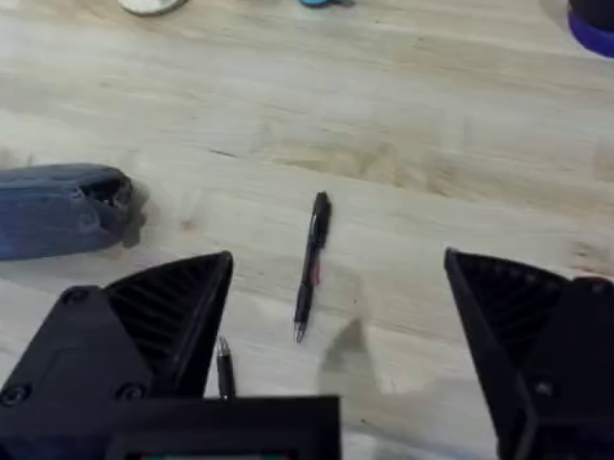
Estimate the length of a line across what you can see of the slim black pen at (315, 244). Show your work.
Actual span ≈ 14.4 cm
Opposite edges: (298, 342), (325, 192)
Apparent span = √((325 − 298)² + (342 − 192)²) = 152 px
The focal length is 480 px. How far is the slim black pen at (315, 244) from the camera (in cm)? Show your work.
Distance from the camera = focal length × actual span ÷ apparent span = 480 × 14.4 ÷ 152 = 45.5 cm
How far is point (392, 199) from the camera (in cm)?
46.5
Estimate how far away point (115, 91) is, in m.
0.54
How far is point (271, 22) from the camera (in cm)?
55.1
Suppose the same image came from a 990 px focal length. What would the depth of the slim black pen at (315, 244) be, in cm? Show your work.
Distance from the camera = focal length × actual span ÷ apparent span = 990 × 14.4 ÷ 152 = 93.8 cm
